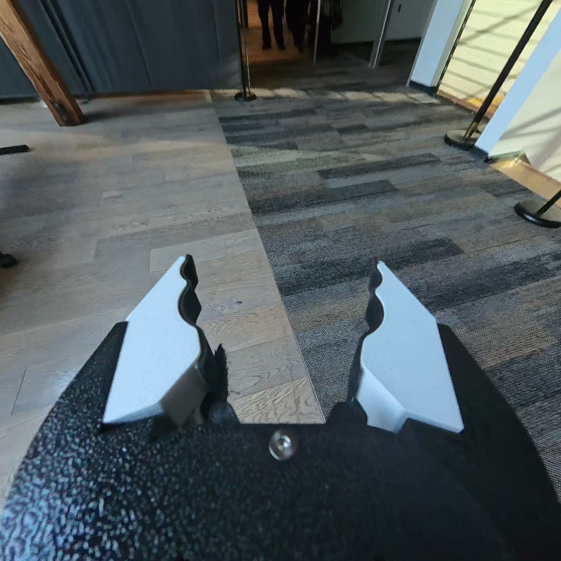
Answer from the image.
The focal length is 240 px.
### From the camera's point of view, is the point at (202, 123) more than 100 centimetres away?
Yep.

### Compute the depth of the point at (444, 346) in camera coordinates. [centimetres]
7.7 centimetres.

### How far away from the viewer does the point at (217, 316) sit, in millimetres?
1006 millimetres.

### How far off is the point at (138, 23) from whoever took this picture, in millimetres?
2299 millimetres.

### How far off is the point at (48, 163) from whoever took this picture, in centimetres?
179.3 centimetres.

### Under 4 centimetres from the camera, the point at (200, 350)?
Nope.

